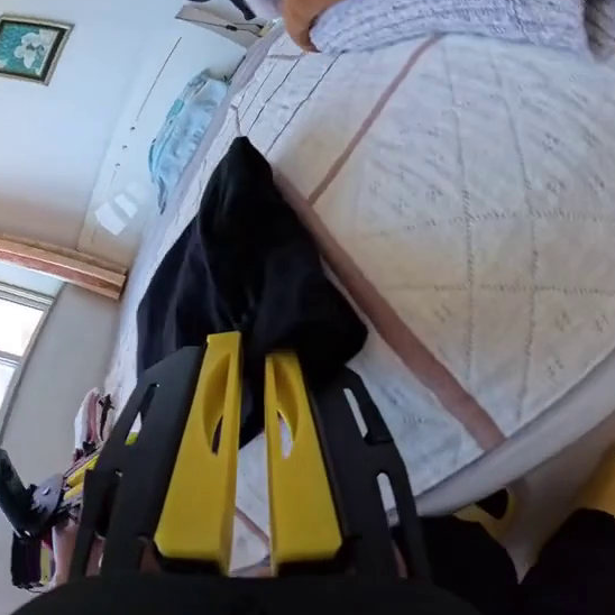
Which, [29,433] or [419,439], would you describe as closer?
[419,439]

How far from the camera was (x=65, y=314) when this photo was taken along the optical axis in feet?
6.62

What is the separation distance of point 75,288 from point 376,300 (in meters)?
2.88

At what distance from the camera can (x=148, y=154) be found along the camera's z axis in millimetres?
2137

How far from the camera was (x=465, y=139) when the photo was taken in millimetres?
152

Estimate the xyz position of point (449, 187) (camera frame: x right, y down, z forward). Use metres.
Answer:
(0.074, -0.064, 0.155)

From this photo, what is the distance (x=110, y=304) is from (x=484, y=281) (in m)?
2.78

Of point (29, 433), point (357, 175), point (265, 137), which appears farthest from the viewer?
point (29, 433)

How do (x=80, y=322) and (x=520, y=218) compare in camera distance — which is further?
(x=80, y=322)

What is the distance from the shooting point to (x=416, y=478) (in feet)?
0.56

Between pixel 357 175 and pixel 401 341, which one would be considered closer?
pixel 401 341

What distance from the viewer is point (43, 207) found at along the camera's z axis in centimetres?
206.7

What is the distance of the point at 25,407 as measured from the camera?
135.6 centimetres

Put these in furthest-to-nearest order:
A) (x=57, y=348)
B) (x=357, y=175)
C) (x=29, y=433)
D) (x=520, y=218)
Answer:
(x=57, y=348) > (x=29, y=433) > (x=357, y=175) > (x=520, y=218)

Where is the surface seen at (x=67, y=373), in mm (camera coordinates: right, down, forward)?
(-1607, 371, 1693)

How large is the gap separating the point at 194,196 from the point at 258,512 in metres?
0.88

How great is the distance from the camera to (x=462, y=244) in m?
0.15

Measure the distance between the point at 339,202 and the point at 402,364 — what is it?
4.81 inches

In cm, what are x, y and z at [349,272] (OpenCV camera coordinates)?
(2.6, -2.2, 19.5)

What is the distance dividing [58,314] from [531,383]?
275.0cm

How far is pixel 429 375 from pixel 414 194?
9.8 centimetres

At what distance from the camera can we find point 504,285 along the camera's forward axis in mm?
136

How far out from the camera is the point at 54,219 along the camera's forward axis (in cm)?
216.2
